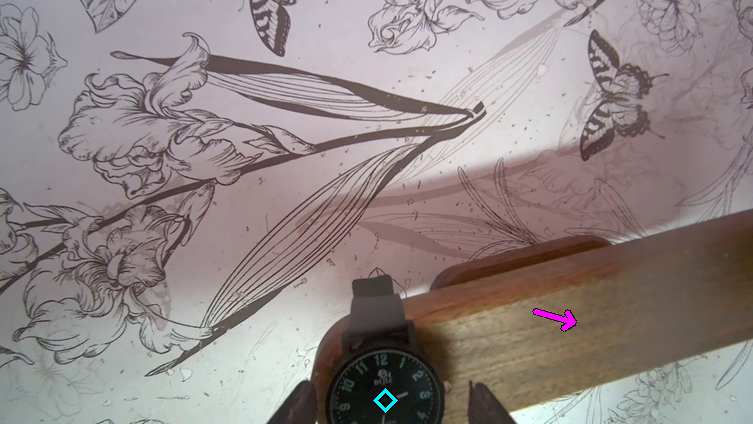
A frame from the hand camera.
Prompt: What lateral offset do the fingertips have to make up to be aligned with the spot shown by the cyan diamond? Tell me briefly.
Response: Maybe 0.3 centimetres left.

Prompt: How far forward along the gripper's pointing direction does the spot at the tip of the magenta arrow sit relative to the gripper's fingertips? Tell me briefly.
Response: Around 2.3 centimetres forward.

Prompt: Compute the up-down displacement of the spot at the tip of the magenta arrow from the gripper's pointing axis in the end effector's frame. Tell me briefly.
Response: Roughly 1.0 centimetres up.

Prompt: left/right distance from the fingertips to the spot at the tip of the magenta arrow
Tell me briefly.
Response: Roughly 7.0 centimetres right.

